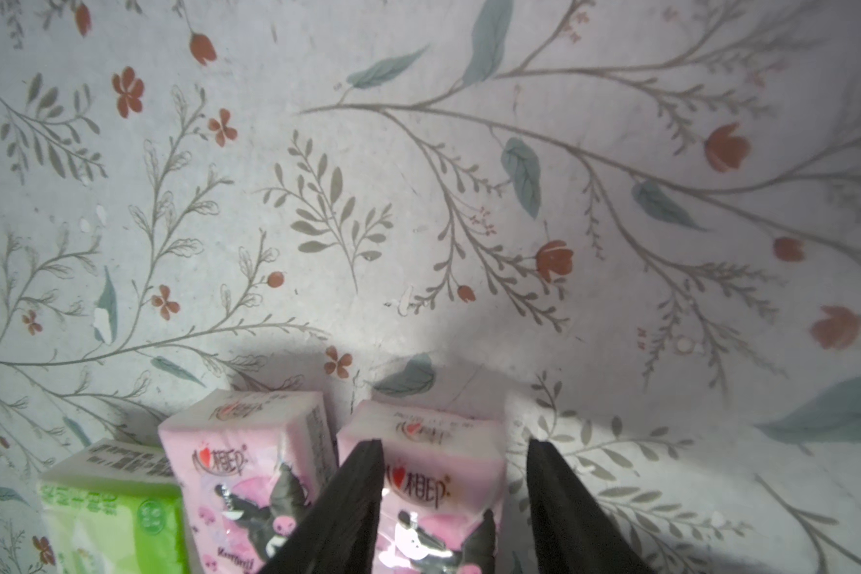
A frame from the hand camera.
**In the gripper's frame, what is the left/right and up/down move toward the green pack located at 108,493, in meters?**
Go 0.135 meters left and 0.040 meters down.

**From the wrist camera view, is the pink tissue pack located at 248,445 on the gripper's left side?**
Yes

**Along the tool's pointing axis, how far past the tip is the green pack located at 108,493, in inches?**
That'd be 0.6 inches.

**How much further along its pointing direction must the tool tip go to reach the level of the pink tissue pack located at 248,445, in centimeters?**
I'd say 0.9 centimeters.

